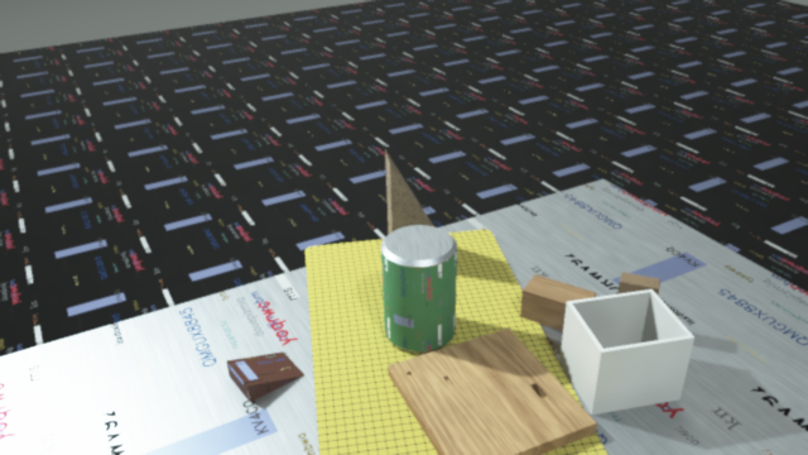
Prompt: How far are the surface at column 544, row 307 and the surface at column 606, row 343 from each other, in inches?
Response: 3

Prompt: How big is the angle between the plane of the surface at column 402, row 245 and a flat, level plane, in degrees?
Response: 0

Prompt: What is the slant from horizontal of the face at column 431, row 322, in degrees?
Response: 90

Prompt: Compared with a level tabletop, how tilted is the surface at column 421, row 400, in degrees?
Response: 1

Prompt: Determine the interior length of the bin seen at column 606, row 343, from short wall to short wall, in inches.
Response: 3

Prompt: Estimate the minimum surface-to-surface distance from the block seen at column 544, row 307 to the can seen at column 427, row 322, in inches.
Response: 3

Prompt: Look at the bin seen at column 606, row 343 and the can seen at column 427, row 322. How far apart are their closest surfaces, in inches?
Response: 4

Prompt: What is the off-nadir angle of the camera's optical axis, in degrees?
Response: 60

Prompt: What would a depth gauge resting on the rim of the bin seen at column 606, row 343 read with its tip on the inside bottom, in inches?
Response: 3

